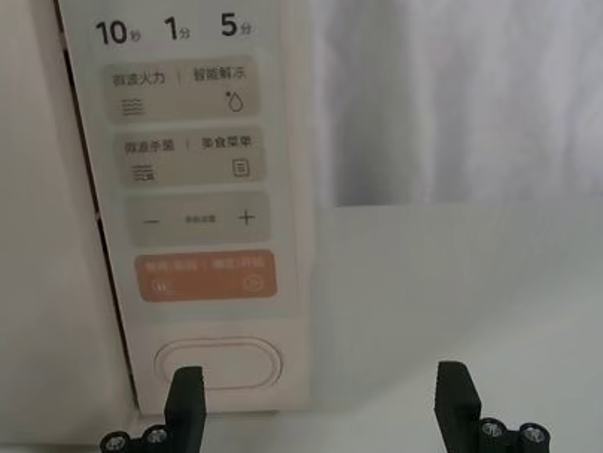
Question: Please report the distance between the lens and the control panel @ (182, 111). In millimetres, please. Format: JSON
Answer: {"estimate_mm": 218}

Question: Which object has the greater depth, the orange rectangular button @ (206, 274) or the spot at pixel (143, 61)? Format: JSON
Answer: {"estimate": "orange rectangular button @ (206, 274)"}

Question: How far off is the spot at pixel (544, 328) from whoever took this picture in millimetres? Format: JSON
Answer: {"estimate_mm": 352}

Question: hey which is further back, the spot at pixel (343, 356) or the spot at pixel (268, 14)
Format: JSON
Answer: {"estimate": "spot at pixel (343, 356)"}

